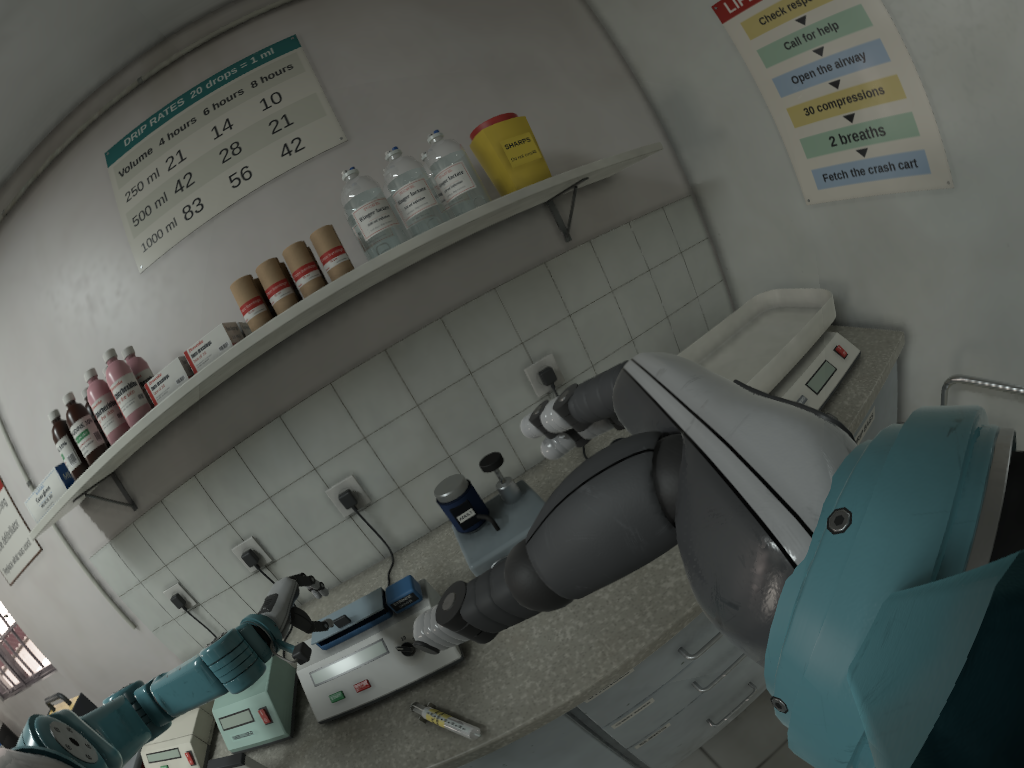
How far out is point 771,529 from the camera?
48 mm

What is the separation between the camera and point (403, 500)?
0.93m

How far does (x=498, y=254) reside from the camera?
922 millimetres

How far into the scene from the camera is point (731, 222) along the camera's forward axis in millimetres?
1027

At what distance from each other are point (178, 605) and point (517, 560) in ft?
4.11

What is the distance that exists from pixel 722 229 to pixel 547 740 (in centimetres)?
136.9

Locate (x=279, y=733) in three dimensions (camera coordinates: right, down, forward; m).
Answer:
(-0.427, 0.642, 0.440)

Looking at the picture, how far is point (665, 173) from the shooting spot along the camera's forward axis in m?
1.05

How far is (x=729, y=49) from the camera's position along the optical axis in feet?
2.13

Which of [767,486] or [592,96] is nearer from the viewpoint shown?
[767,486]

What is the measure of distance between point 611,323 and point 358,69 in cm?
95.4

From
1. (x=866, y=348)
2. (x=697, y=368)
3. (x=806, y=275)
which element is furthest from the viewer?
(x=806, y=275)

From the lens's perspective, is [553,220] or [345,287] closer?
[345,287]

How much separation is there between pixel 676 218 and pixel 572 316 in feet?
1.59

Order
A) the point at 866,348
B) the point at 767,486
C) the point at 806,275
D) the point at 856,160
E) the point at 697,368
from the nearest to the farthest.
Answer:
the point at 767,486 → the point at 697,368 → the point at 856,160 → the point at 866,348 → the point at 806,275

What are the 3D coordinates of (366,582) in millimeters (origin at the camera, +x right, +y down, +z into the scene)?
(-363, 495, 865)

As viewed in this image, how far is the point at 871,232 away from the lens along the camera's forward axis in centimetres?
62.7

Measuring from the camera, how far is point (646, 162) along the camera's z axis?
1.02 metres

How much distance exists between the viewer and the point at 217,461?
0.76m

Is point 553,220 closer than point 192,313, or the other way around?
point 192,313

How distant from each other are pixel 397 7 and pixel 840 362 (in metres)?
1.43

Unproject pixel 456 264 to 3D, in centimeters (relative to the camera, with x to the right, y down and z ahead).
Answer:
(-12.9, -27.8, 89.3)

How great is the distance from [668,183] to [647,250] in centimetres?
25.2
